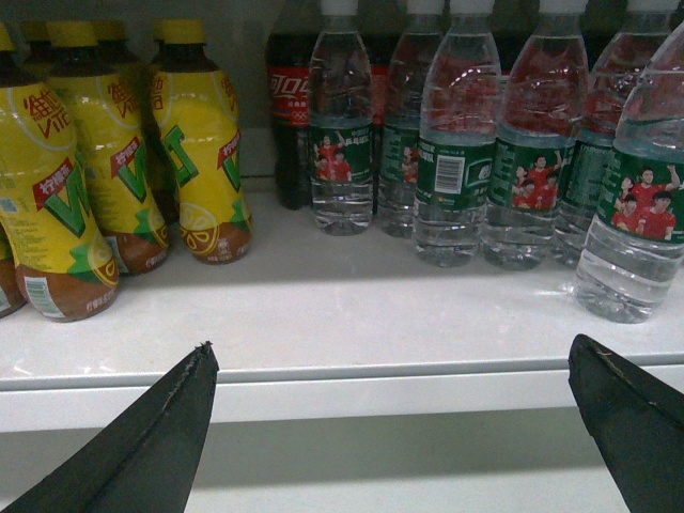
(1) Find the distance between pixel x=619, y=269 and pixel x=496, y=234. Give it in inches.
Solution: 4.2
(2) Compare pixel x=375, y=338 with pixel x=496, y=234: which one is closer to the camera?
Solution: pixel x=375, y=338
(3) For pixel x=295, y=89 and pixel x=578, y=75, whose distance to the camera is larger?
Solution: pixel x=295, y=89
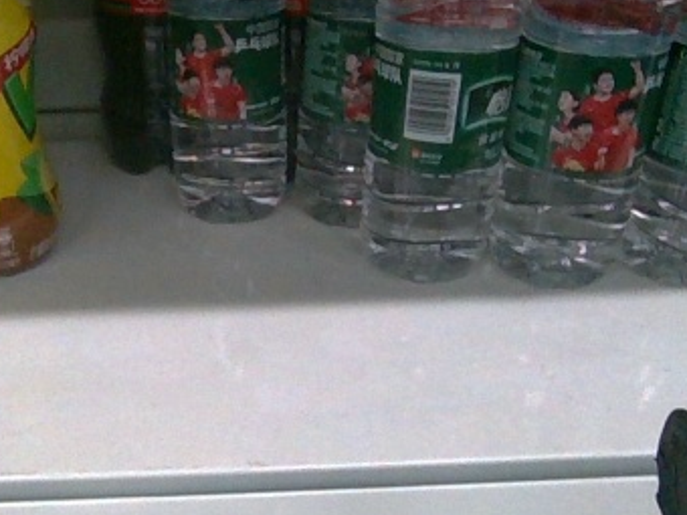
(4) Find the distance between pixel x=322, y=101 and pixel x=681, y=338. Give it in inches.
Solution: 8.1
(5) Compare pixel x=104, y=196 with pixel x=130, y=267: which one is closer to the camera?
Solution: pixel x=130, y=267
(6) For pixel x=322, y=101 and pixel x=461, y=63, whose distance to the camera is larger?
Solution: pixel x=322, y=101
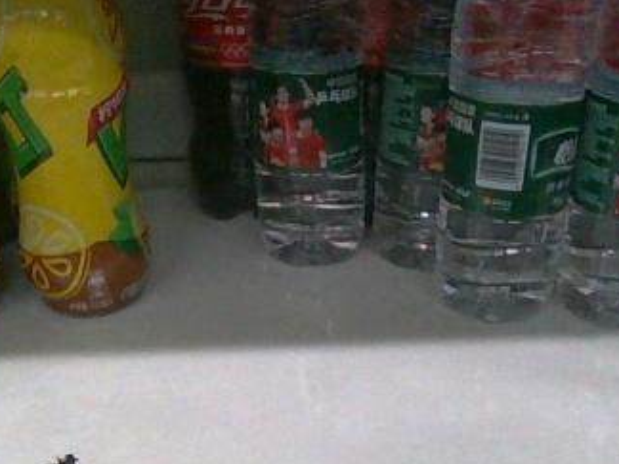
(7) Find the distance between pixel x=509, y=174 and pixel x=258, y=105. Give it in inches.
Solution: 5.8
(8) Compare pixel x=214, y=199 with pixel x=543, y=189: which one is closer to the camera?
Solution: pixel x=543, y=189
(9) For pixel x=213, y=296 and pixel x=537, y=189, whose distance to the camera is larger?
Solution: pixel x=213, y=296
